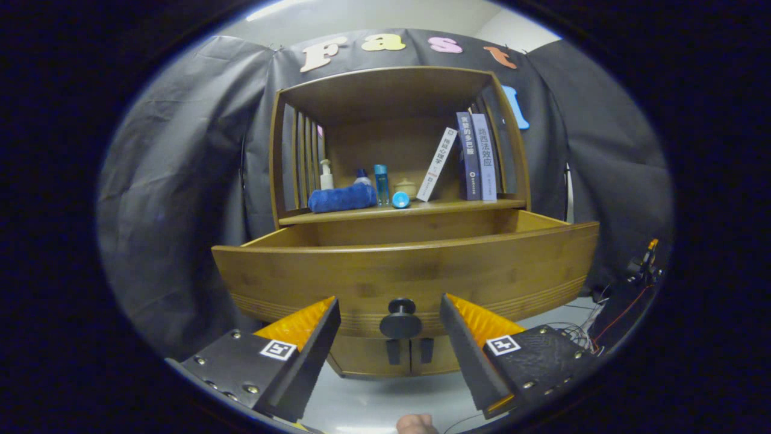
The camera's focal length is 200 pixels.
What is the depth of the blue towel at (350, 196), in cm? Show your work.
Physical size ≈ 17.4 cm
Opposite edges: (307, 203), (375, 193)
Size in the image = sqrt((375 - 307)^2 + (203 - 193)^2) = 69 px
Depth = focal length * physical size / size in the image = 200 * 17.4 / 69 = 50.4 cm
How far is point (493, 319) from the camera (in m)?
0.096
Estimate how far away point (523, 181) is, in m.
0.340
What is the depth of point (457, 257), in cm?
15.7
